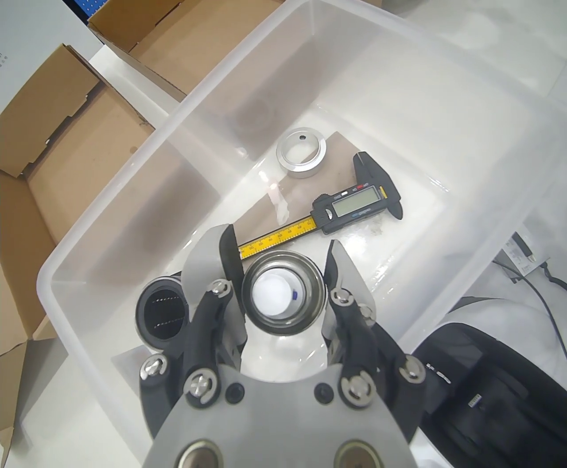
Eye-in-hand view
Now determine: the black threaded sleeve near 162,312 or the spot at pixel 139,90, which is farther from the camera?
spot at pixel 139,90
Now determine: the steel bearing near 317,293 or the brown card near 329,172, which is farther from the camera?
brown card
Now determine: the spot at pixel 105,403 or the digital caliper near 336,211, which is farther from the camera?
digital caliper near 336,211
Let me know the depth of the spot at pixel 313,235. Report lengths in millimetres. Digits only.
203
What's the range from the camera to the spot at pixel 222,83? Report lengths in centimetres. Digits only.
14.1
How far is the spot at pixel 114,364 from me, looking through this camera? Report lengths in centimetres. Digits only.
13.1
